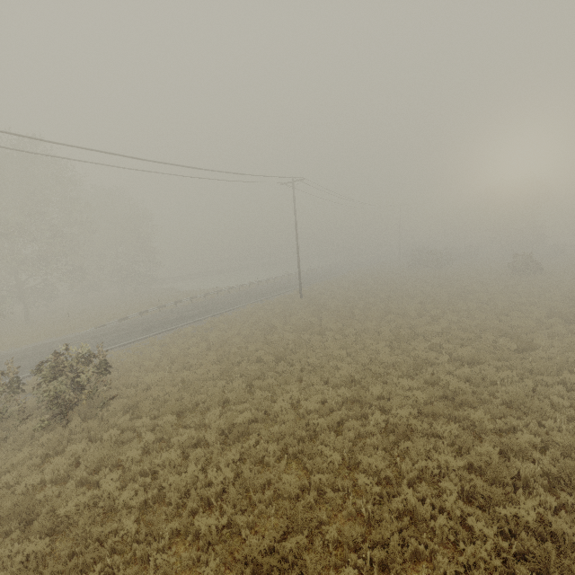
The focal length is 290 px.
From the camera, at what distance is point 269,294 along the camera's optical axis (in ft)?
113

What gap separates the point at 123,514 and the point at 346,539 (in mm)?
4909

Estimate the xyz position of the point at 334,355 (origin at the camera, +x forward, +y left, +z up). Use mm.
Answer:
(14625, -2399, -3451)

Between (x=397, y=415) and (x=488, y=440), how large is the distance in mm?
2396

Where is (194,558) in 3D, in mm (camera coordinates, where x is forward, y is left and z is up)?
(5605, 1813, -5281)

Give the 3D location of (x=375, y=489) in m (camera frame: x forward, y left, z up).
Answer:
(6.41, -1.95, -4.50)

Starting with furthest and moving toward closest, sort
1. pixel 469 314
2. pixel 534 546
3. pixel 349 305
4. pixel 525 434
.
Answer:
pixel 349 305, pixel 469 314, pixel 525 434, pixel 534 546

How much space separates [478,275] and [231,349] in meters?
31.1

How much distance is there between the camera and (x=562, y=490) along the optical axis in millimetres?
6492

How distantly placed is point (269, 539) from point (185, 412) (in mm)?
6230

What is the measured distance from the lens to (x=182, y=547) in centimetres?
605

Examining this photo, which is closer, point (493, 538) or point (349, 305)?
point (493, 538)

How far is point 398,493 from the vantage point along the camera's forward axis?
21.9ft

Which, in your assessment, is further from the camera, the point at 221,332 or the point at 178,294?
the point at 178,294

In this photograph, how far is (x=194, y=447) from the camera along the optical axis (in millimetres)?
8969

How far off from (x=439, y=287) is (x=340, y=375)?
20172 mm

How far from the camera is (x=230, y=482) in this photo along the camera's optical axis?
7238mm

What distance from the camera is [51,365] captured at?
34.9 feet

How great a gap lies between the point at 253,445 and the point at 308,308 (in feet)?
54.1

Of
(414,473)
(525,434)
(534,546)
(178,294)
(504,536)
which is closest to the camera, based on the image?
(534,546)

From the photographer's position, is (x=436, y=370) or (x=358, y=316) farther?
(x=358, y=316)

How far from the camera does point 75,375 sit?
1056cm
